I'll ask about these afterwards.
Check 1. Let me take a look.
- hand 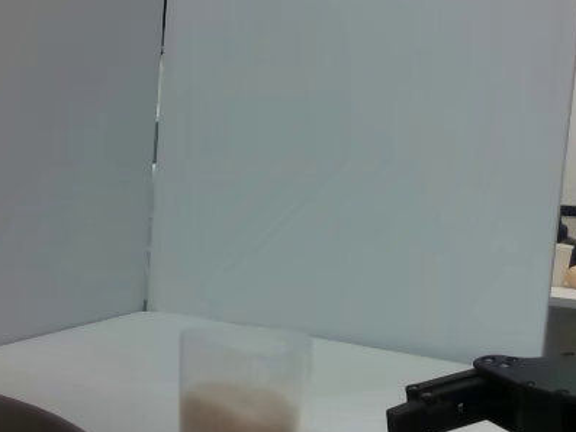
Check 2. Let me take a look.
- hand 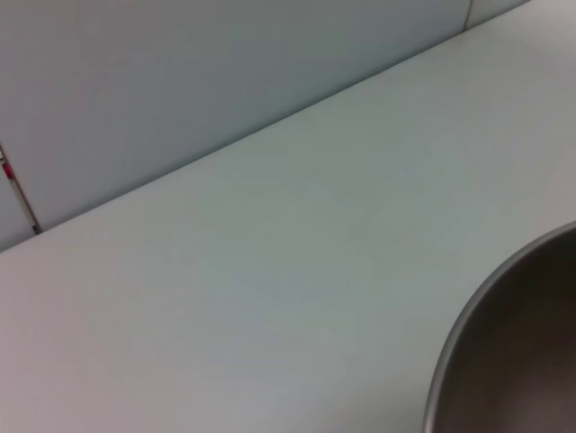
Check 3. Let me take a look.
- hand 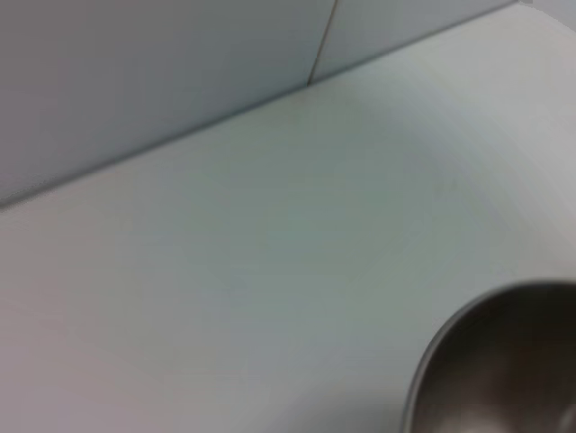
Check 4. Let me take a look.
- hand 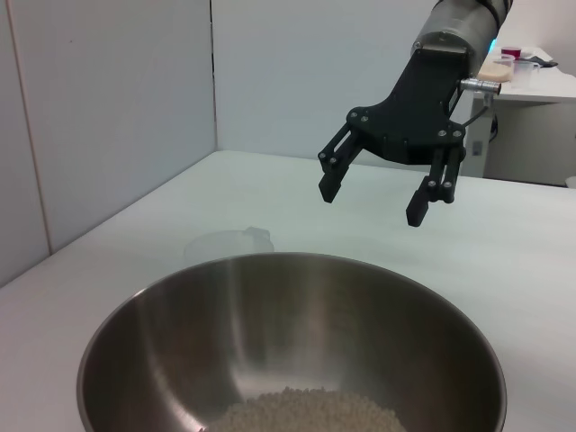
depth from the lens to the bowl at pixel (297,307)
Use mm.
roughly 398 mm
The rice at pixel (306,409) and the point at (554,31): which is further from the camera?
the point at (554,31)
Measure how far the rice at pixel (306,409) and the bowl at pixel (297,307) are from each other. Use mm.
roughly 70 mm
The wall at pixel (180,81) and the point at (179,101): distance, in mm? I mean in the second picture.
roughly 15 mm
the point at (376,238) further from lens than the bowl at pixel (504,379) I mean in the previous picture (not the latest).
yep
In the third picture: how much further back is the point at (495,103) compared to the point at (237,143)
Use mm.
roughly 114 mm
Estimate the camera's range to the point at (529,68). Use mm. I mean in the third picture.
roughly 551 mm
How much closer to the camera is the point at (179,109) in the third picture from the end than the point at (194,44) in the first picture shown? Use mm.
532 mm
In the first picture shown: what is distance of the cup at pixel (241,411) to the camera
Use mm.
roughly 441 mm
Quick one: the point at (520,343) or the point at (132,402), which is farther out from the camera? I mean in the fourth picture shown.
the point at (520,343)
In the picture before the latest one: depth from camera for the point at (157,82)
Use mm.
roughly 326 mm
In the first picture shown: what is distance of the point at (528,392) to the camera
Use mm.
roughly 358 mm
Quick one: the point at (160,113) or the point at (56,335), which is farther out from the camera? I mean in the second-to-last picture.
the point at (160,113)
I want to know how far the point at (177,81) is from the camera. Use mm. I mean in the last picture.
roughly 750 mm
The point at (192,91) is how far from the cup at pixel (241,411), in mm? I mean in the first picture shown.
roughly 496 mm
